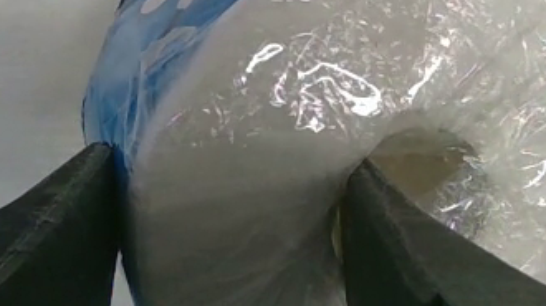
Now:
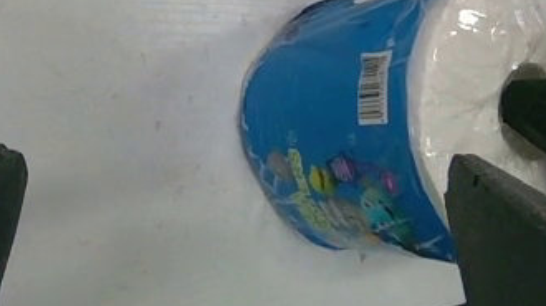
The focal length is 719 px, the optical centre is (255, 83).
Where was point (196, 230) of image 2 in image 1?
hidden
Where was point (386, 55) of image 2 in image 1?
moved
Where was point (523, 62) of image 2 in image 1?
moved
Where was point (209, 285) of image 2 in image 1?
out of view
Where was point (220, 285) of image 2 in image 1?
out of view
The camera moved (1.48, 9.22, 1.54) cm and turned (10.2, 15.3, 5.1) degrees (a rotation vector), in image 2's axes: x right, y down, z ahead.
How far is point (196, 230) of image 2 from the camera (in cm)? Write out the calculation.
Same point in image 1: hidden, so can't triangulate
Depth ≈ 29.0 cm
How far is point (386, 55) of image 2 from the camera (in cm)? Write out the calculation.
Same point in image 1: it moved, so can't triangulate
Depth ≈ 23.5 cm
